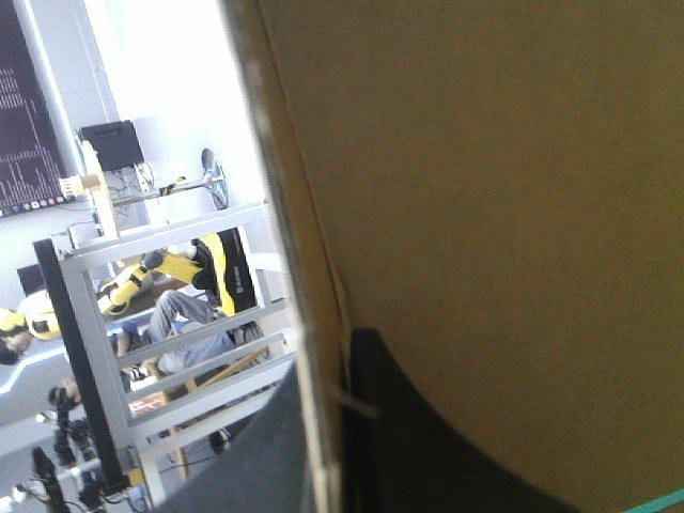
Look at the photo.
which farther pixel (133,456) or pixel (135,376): Pixel (135,376).
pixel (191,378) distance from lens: 2.7 meters.
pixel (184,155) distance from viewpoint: 4.0 meters.
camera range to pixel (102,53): 4.8 meters.
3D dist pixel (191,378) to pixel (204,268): 1.3 meters.
